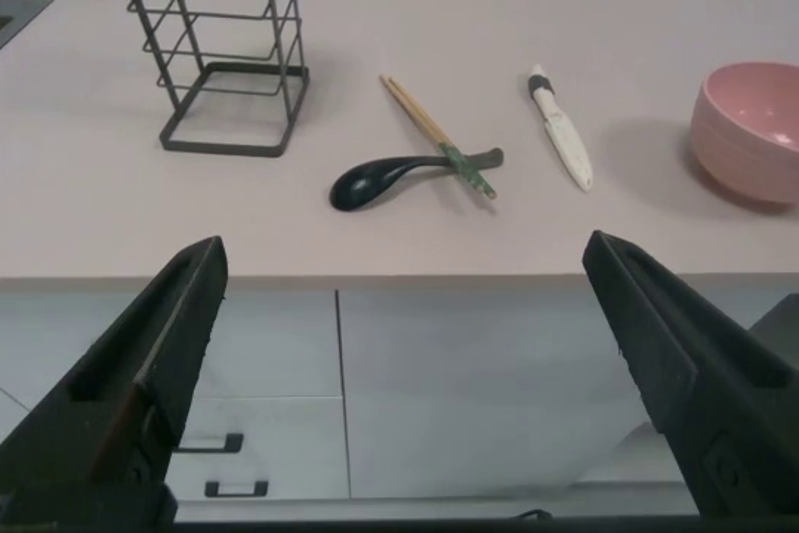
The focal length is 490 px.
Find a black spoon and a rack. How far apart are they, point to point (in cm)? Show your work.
Black spoon: pixel (372, 176), depth ≈ 39.5 cm
Rack: pixel (207, 61), depth ≈ 55.4 cm
Offset in the image plane ≈ 25.0 cm
Depth offset = 55.4 − 39.5 = 15.9 cm
Distance = √(offset in the image plane² + depth offset²) = √(25.0² + 15.9²) = 29.6 cm
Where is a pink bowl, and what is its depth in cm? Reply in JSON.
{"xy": [770, 110], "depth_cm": 44.8}
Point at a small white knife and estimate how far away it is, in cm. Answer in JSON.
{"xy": [560, 128], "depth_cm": 47.4}
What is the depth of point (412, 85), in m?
0.540
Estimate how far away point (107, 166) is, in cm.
44.4
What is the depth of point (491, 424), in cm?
64.4
